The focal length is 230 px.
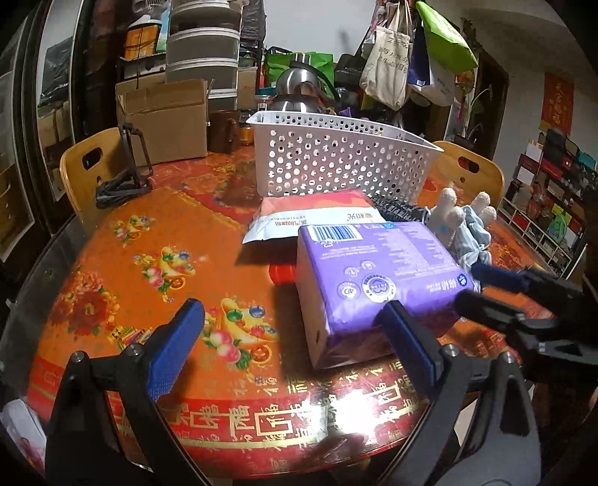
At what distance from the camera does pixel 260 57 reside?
35.03 inches

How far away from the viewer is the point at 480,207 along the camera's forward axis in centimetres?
20.3

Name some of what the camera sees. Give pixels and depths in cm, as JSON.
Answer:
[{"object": "round orange table", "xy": [150, 269], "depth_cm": 21.6}, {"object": "cardboard box", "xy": [165, 120], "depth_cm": 42.7}, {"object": "brown mug", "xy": [224, 131], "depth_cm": 52.7}, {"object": "white perforated basket", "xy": [336, 165], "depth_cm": 29.8}, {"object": "red-and-white soft pack", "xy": [318, 213], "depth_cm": 24.3}, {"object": "black stand", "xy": [127, 176], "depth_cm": 33.5}]

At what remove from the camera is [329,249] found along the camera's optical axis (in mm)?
149

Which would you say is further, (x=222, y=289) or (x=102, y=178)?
(x=102, y=178)

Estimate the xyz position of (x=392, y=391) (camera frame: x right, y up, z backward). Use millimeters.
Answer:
(77, -120, -134)

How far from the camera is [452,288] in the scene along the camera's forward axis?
12.4 centimetres

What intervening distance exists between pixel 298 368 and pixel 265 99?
0.74 meters

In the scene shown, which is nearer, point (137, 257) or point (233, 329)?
point (233, 329)

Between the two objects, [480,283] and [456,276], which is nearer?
[456,276]

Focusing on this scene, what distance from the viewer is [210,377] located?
138mm

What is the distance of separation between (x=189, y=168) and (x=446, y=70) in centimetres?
114.9

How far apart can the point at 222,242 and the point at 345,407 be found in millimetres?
217

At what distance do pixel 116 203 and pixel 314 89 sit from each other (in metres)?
0.52

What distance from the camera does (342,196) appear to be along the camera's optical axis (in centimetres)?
28.2

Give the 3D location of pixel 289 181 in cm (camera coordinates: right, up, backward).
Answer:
(-0.5, 7.7, -31.6)

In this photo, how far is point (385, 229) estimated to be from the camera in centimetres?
17.2

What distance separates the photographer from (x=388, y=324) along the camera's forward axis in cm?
10.2
